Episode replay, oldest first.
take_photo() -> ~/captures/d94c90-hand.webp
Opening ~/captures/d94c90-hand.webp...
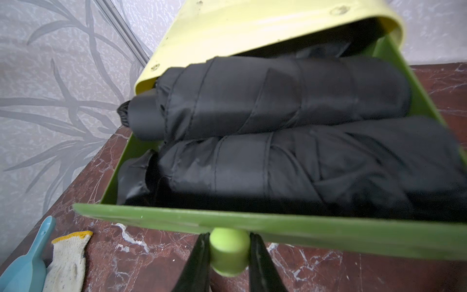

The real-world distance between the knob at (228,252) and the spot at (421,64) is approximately 49.8 cm.
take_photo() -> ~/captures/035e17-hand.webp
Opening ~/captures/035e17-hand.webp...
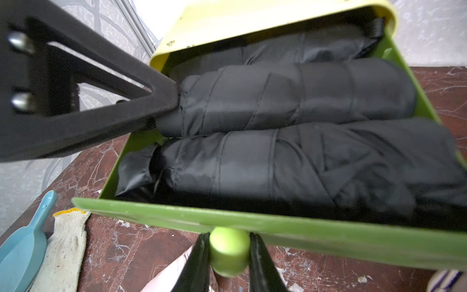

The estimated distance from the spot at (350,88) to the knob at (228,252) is 10.3 cm.
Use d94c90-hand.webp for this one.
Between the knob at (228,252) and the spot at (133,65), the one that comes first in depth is the knob at (228,252).
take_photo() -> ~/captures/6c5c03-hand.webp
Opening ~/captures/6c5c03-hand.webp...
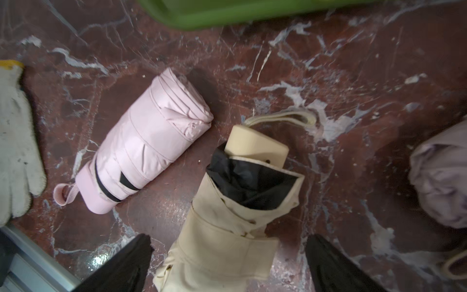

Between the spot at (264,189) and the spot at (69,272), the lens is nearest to the spot at (264,189).
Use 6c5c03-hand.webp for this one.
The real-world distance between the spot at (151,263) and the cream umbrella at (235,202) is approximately 14.0 cm.
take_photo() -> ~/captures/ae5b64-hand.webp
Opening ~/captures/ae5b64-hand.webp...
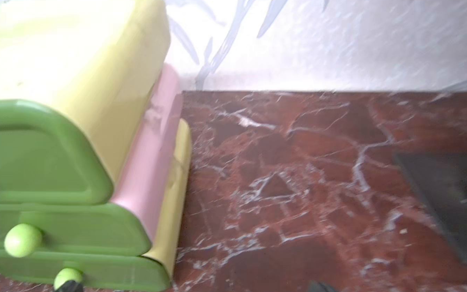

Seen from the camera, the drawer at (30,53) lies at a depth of 14.0 cm.
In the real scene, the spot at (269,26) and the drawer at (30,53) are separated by 42.3 cm, point to point.
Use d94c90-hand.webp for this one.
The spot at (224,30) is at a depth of 13.1 cm.
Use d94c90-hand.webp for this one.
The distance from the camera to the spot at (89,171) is 48.7 cm.
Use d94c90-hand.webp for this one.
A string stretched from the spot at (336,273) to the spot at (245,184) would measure 21.3 cm.
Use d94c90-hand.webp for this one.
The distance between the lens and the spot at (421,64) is 32.4 cm.
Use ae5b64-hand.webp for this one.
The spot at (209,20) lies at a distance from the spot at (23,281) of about 49.5 cm.
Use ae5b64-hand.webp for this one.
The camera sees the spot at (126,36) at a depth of 16.7 cm.
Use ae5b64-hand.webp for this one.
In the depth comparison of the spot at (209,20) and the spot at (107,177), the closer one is the spot at (107,177).
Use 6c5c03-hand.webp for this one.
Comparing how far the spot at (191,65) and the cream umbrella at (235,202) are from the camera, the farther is the spot at (191,65).
